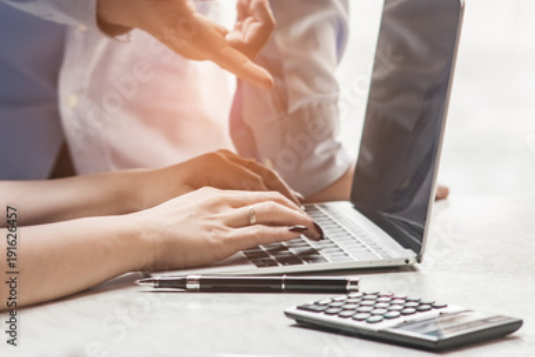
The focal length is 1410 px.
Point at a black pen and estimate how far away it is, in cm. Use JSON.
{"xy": [257, 283], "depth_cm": 88.7}
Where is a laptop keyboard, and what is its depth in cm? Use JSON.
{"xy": [323, 250], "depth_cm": 96.9}
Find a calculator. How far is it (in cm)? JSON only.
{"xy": [401, 320], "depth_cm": 80.0}
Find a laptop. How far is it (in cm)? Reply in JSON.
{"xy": [382, 149], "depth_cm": 107.5}
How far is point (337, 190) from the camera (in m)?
1.227
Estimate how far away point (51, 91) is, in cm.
133.0
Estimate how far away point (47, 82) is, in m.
1.324
